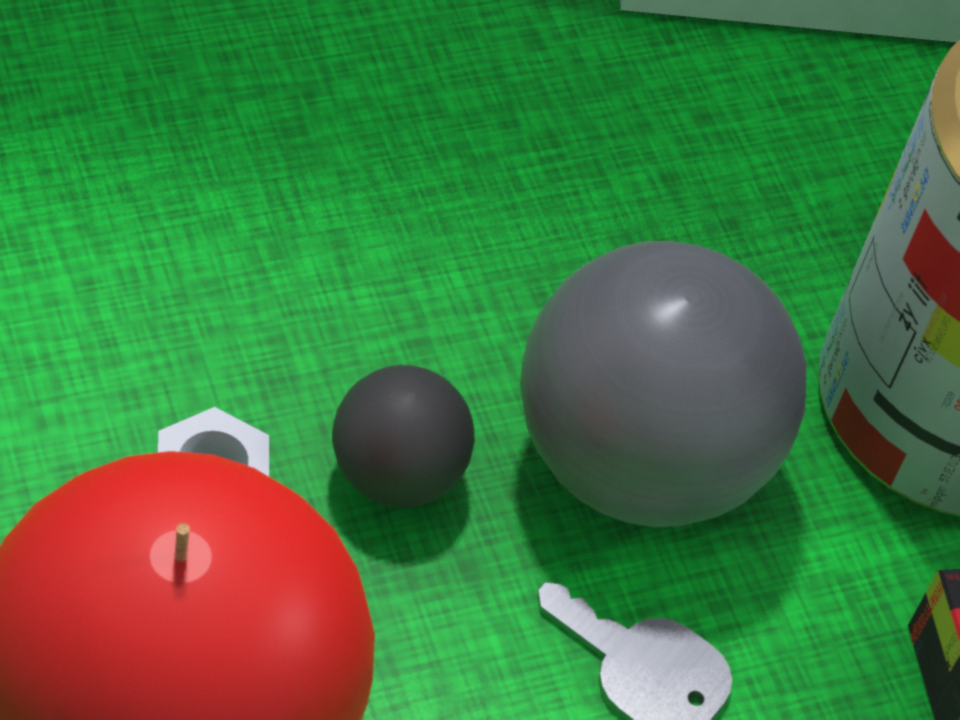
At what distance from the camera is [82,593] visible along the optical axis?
49.5cm

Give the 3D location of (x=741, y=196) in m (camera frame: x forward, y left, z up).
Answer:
(0.676, -0.069, 0.043)

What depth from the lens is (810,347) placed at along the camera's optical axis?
25.56 inches

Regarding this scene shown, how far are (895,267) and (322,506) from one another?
5.70 inches

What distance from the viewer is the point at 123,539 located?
50.0 centimetres

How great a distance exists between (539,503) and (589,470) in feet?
0.13

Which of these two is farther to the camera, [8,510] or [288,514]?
[8,510]

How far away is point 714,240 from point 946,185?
0.12 m

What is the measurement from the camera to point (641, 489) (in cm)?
57.1

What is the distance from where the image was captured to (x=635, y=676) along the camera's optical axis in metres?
0.58

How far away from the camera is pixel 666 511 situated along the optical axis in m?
0.58

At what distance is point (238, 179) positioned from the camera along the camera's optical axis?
2.151 feet

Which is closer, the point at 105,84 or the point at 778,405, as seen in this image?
the point at 778,405

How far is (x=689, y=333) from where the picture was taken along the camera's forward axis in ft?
1.85

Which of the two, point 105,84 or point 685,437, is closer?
point 685,437

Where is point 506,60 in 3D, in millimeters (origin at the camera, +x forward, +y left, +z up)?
(693, -7, 82)

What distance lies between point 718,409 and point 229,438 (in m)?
0.12
